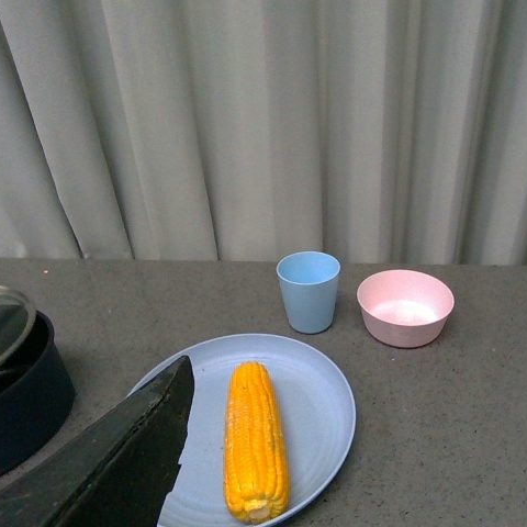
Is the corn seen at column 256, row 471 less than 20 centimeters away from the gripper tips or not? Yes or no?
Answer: no
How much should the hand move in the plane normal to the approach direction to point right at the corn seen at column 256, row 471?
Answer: 6.4 centimeters left; 23.2 centimeters down
